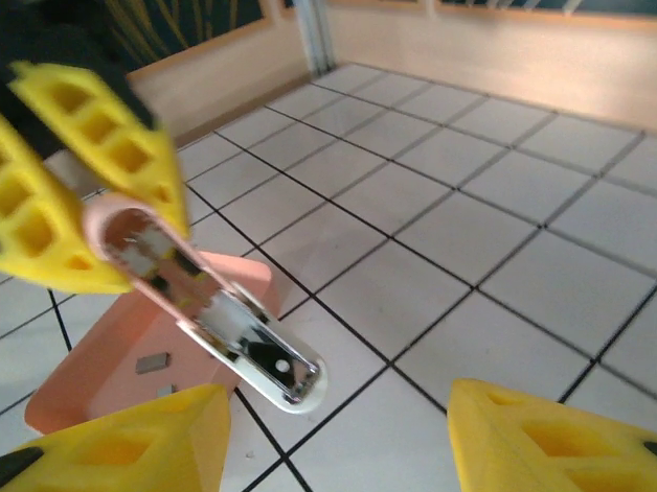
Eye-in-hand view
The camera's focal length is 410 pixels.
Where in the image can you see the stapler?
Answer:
[243, 341]
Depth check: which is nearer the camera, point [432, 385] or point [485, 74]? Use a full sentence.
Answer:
In the depth comparison of point [432, 385] and point [485, 74], the closer one is point [432, 385].
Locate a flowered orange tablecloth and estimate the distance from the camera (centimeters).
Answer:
I can't answer that: there isn't a flowered orange tablecloth in the photo.
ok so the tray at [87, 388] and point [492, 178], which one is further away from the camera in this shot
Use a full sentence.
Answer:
Depth comparison of the tray at [87, 388] and point [492, 178]: the farther is point [492, 178].
